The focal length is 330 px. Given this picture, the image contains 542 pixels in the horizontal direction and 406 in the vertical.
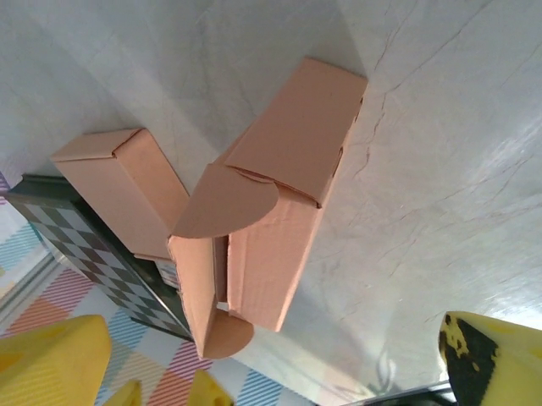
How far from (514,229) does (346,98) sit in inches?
5.91

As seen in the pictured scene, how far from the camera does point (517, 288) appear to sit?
254mm

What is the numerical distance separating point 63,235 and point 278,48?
435 millimetres

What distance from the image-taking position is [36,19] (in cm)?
26.2

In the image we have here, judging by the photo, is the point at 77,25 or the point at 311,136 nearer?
the point at 311,136

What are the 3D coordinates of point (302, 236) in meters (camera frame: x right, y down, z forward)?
(0.016, 0.014, 0.145)

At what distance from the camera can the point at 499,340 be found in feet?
0.231

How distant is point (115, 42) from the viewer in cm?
24.5

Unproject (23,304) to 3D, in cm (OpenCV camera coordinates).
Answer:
(-55.8, 22.9, 75.4)

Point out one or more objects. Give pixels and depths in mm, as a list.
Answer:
- paper box (271, 228): 149 mm

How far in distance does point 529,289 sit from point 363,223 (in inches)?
5.19

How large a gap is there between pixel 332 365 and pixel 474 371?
1.649ft

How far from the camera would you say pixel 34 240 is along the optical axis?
2.398 feet

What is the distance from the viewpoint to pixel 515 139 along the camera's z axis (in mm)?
179

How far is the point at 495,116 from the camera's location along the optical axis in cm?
17.6

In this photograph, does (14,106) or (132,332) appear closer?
(14,106)

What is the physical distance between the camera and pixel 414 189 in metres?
0.230

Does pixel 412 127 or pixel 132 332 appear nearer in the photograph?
pixel 412 127
